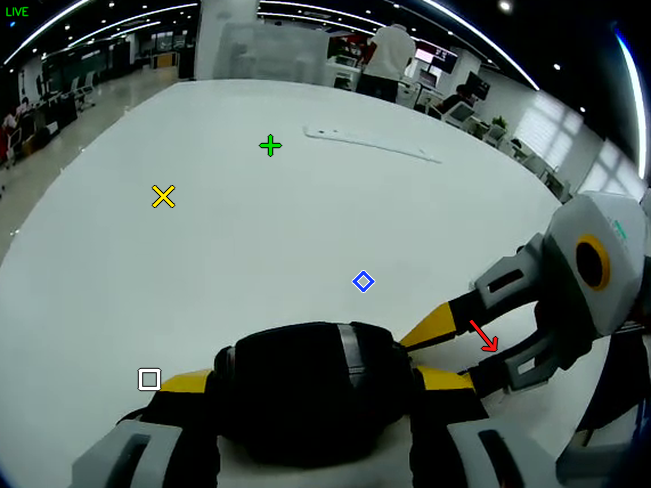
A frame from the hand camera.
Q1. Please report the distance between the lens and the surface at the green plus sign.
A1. About 12.7 in

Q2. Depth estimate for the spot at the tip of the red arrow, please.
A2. About 6.5 in

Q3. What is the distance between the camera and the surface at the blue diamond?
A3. About 7.5 in

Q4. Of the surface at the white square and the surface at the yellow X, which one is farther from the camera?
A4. The surface at the yellow X

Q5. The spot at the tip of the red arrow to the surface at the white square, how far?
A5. About 10.7 in

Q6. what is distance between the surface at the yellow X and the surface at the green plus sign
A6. About 6.7 in

